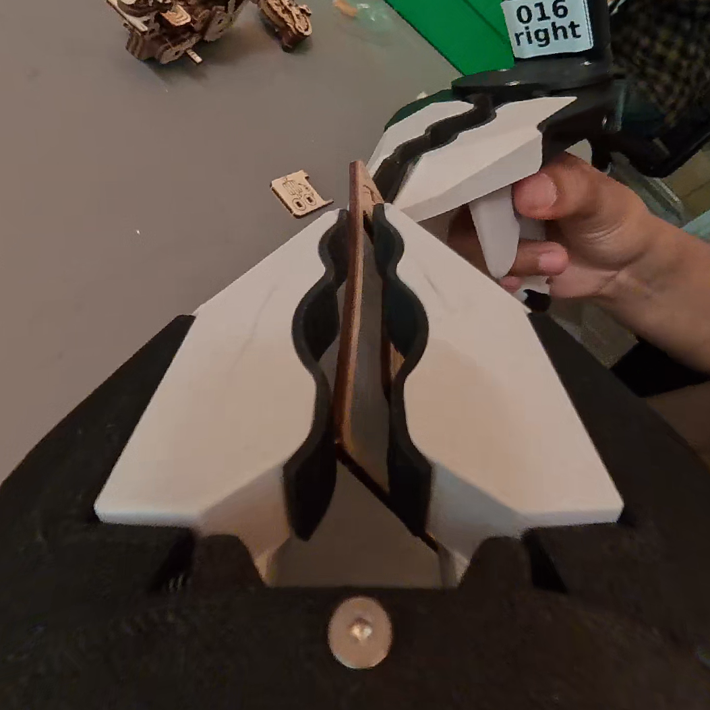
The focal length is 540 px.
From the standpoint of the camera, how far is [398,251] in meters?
0.113

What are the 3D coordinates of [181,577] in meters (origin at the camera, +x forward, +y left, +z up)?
(0.065, 0.019, -0.023)

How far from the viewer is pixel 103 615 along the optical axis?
0.200ft

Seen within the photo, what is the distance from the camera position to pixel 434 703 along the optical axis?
52mm

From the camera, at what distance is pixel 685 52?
1.674 m

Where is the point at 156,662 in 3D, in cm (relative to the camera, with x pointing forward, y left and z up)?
(5.4, 1.7, -2.6)

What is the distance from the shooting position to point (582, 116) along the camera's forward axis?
178mm

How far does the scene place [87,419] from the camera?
0.079m

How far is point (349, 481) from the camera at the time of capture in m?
0.208

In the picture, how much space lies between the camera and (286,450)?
0.245 feet

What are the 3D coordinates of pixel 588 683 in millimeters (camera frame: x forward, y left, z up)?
(52, -20, -27)

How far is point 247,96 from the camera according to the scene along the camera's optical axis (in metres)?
0.273
